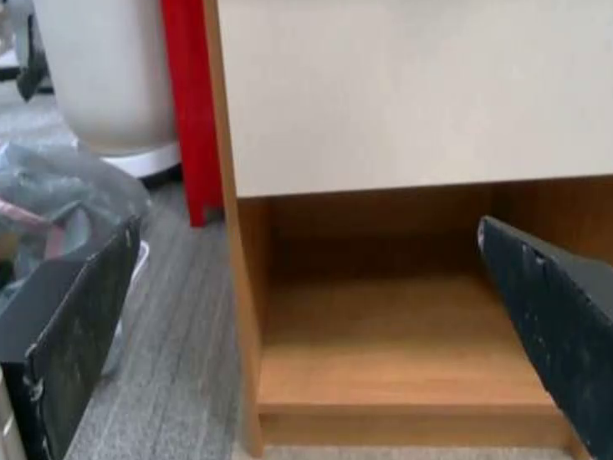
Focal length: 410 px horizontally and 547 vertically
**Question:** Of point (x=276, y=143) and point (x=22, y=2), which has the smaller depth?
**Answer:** Looks like point (x=276, y=143).

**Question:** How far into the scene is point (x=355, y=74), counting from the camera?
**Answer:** 32.2 centimeters from the camera.

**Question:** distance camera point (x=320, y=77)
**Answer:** Close to 32.2 centimeters.

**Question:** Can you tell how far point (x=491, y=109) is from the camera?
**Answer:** Its depth is about 33.8 centimeters.

